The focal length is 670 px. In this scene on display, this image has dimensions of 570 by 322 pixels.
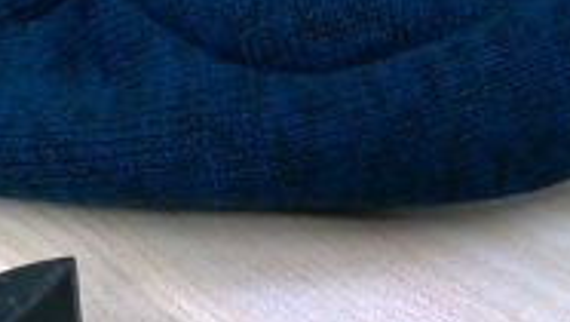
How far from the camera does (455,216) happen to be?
0.112m

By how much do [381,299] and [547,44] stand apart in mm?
46

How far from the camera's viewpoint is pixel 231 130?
10.6 centimetres

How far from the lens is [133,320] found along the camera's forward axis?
105 mm

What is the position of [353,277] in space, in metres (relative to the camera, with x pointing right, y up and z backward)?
(0.011, -0.019, -0.107)

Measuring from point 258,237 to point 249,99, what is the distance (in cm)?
2.3

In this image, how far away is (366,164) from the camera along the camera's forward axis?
0.102 m

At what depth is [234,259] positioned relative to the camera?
0.359 ft

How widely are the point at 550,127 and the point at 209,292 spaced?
58mm

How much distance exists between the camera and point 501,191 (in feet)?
0.349

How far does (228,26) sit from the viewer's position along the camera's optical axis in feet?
0.406

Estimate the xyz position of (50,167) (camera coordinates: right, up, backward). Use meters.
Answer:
(-0.038, -0.001, -0.111)

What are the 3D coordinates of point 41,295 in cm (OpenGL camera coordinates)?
(-2.4, -1.4, -6.7)

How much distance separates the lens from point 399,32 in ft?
0.397

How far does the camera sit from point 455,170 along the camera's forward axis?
10.0 cm
